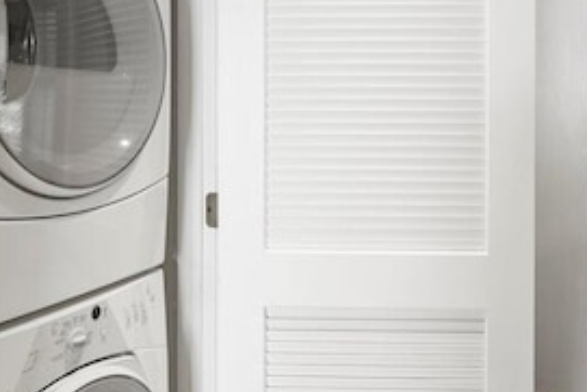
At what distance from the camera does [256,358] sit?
1.70m

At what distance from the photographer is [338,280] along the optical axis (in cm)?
165

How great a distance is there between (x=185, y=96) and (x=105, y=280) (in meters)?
0.54

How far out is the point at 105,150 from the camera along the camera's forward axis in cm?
141

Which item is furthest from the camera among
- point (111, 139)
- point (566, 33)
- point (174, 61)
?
point (566, 33)

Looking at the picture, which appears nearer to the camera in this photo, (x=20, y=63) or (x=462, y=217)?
(x=20, y=63)

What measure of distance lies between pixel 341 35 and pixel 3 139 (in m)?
0.81

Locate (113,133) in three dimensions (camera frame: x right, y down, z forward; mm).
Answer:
(-392, -141, 1435)

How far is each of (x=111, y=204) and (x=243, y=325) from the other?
47 centimetres

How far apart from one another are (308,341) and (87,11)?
94 cm

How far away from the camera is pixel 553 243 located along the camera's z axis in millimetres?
3284

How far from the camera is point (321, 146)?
162cm

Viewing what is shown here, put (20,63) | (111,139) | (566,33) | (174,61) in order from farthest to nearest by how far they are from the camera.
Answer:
(566,33)
(174,61)
(111,139)
(20,63)

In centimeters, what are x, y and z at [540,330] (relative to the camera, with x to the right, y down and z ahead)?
(123, 65, 336)

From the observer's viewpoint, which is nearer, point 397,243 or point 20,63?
point 20,63

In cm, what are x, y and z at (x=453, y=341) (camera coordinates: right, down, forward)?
(39, 35, 166)

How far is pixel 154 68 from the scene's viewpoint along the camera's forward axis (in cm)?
155

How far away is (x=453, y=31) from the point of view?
1.55 m

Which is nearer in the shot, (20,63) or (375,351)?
(20,63)

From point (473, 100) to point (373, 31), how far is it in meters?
0.29

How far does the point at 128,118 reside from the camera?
4.87 feet

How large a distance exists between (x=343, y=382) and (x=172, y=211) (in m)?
0.63

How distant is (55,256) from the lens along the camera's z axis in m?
1.30
